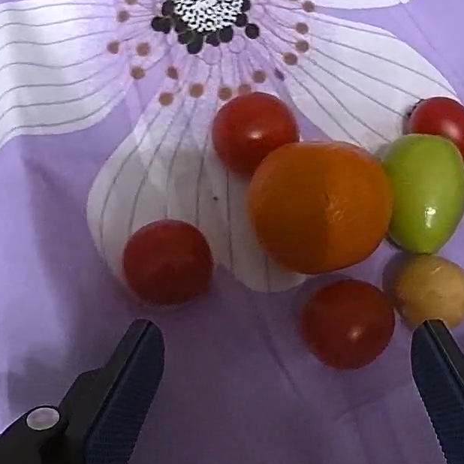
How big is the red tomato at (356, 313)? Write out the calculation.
Actual size ≈ 2.7 cm
Opposite edges: (315, 355), (380, 290)
Apparent size = √((380 - 315)² + (355 - 290)²) = 92 px
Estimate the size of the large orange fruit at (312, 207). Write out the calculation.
Actual size ≈ 4.3 cm
Opposite edges: (248, 207), (391, 207)
Apparent size = 391 - 248 = 143 px
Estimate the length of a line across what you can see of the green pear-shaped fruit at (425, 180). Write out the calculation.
Actual size ≈ 4.1 cm
Opposite edges: (421, 134), (432, 252)
Apparent size = √((432 - 421)² + (252 - 134)²) = 119 px
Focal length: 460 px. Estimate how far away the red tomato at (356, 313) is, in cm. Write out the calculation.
Depth = focal length · actual size / apparent size = 460 · 2.7 / 92 = 13.5 cm
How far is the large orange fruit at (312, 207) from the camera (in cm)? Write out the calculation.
Depth = focal length · actual size / apparent size = 460 · 4.3 / 143 = 13.8 cm
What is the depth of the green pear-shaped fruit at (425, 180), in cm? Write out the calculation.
Depth = focal length · actual size / apparent size = 460 · 4.1 / 119 = 15.8 cm
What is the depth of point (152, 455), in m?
0.113
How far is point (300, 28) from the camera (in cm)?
20.0
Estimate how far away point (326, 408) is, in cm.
13.3
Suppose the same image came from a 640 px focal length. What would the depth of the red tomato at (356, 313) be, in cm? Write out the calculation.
Depth = focal length · actual size / apparent size = 640 · 2.7 / 92 = 18.8 cm
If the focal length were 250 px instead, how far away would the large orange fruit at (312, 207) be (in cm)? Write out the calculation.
Depth = focal length · actual size / apparent size = 250 · 4.3 / 143 = 7.5 cm
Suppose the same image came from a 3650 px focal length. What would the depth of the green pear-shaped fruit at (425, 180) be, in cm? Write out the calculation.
Depth = focal length · actual size / apparent size = 3650 · 4.1 / 119 = 125.8 cm
